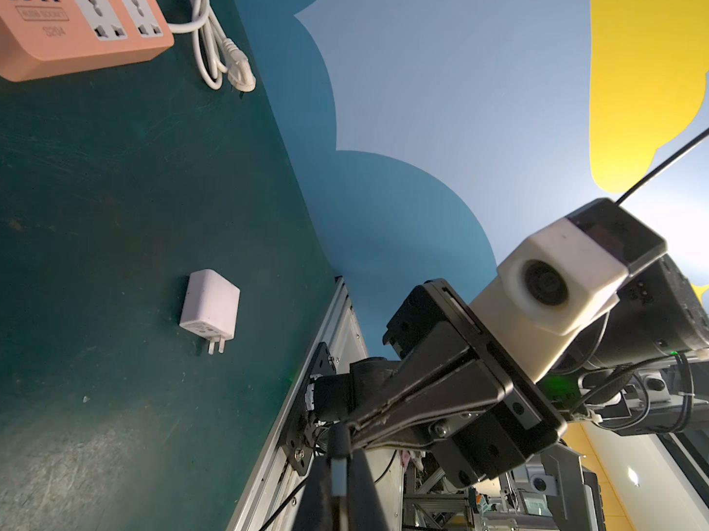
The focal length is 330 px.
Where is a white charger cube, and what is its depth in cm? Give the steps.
Location: (211, 299)
Endpoints: (183, 306), (236, 317)
Apparent size = sqrt((236 - 183)^2 + (317 - 306)^2) = 54 px
Actual size ≈ 4.9 cm
Depth = focal length * actual size / apparent size = 330 * 4.9 / 54 = 29.9 cm
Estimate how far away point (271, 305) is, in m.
0.439
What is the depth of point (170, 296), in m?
0.290
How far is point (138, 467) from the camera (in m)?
0.235
